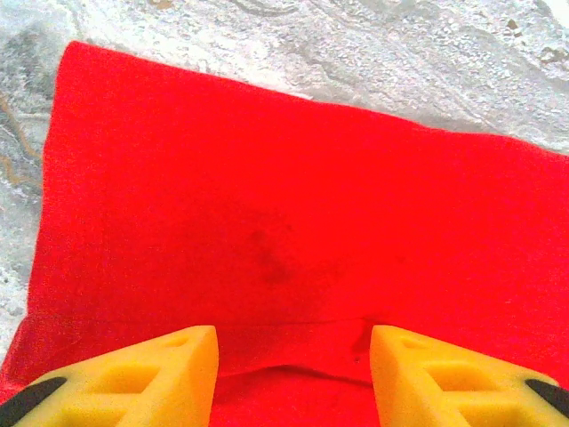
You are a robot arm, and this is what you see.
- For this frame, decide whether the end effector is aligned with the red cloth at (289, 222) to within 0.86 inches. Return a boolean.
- true
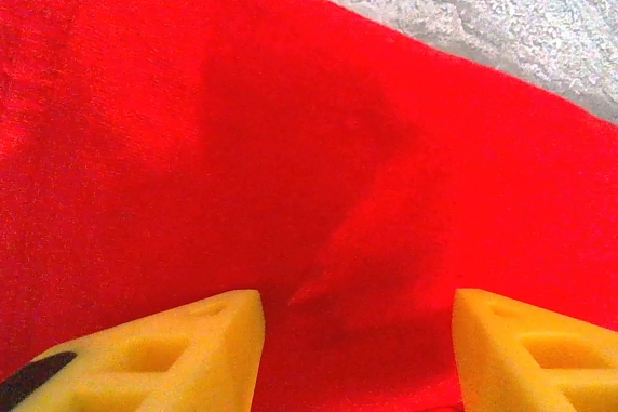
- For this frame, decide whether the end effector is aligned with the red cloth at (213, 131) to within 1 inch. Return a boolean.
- false
